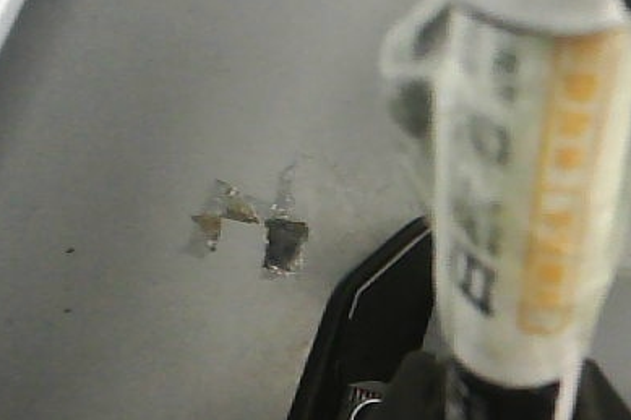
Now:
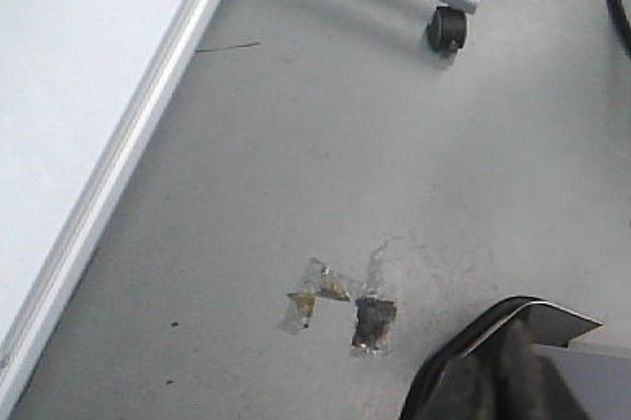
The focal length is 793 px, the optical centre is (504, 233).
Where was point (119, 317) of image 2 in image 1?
[8, 242]
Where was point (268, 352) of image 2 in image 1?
[174, 276]
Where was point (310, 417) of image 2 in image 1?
[222, 340]
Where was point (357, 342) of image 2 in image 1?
[268, 265]
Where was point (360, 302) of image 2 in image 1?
[270, 223]
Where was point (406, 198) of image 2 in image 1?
[315, 115]
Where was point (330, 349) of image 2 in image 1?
[239, 272]
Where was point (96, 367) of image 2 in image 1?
out of view
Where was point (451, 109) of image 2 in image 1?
[360, 21]
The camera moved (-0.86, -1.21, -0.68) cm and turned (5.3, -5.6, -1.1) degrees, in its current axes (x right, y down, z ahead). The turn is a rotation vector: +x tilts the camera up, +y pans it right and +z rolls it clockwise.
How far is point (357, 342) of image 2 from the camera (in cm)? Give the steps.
In image 1: (268, 265)
Lens distortion: small
With the camera's turn undone = (268, 265) rotated by (-5.3, 5.6, 1.1) degrees = (348, 334)
Disparity in x = 348 - 357 = -9 px, too small to triangulate
Estimated depth ~ 100.6 cm
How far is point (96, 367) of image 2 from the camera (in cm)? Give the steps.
In image 1: out of view, so can't triangulate
Estimated depth ~ 91.3 cm
